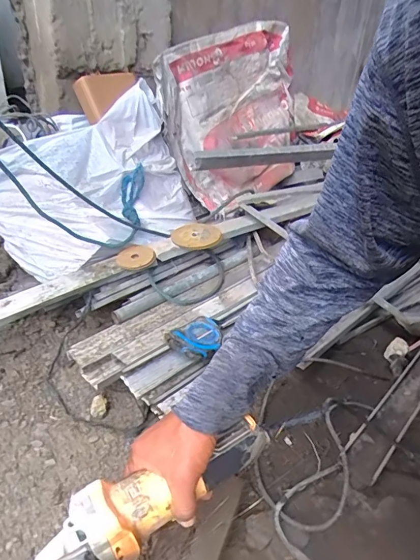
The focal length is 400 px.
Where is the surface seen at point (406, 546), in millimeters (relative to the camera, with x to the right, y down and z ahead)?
(246, 335, 506)

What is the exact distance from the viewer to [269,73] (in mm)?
1144

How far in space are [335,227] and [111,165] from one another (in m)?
0.562

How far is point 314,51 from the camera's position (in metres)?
1.315

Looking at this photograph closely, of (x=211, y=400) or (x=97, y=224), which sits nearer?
(x=211, y=400)

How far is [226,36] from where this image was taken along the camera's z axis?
1025mm

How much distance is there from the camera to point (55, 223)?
0.755m

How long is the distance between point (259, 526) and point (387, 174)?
0.450 m

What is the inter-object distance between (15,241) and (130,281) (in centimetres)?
23.3

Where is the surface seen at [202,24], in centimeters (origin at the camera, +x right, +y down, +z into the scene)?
(-1.8, -61.4, 96.9)

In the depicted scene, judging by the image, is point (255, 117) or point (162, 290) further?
point (255, 117)

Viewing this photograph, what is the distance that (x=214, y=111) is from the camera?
1072 mm

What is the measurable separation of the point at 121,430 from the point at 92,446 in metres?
0.048

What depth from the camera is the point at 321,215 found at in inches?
15.01

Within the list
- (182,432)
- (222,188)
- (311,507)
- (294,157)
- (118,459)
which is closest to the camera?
(182,432)

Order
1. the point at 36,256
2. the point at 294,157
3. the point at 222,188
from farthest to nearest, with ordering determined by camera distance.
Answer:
1. the point at 222,188
2. the point at 294,157
3. the point at 36,256

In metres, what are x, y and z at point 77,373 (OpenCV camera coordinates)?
(-0.237, 0.168, 0.720)

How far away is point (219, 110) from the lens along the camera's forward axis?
42.61 inches

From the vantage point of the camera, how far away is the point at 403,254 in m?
0.382

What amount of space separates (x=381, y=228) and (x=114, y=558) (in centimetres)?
38.4

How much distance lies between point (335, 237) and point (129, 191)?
53.5 cm

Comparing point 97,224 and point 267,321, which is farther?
point 97,224

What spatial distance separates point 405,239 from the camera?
355mm
